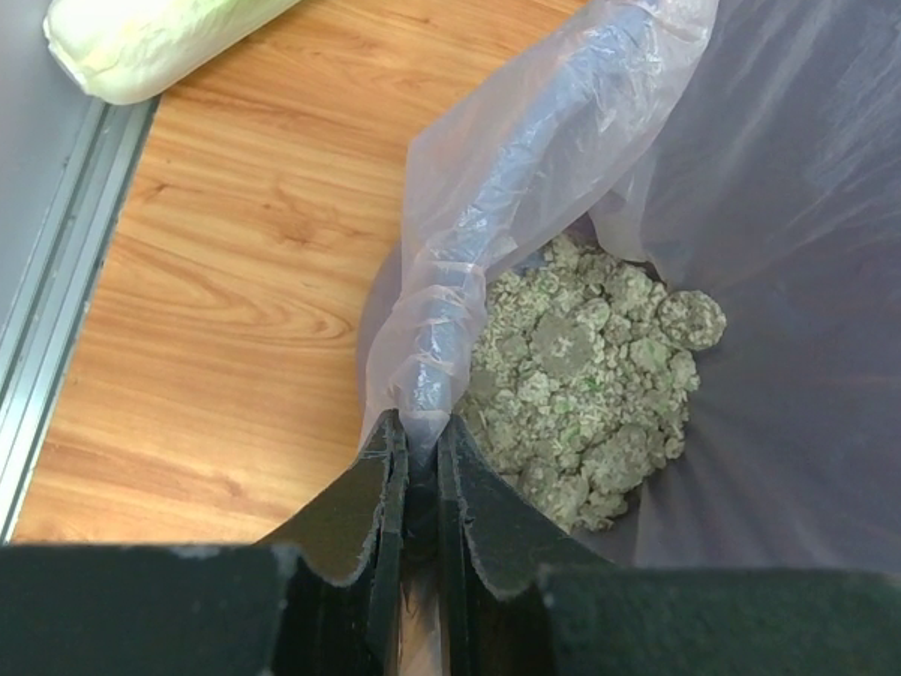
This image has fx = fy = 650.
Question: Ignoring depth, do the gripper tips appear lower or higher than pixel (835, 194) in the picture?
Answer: In the picture, the gripper tips appear lower than pixel (835, 194).

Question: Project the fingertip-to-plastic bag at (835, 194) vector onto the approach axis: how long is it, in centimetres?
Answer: 14.7 cm or so.

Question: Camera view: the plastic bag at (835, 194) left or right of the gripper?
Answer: Confirmed: right.

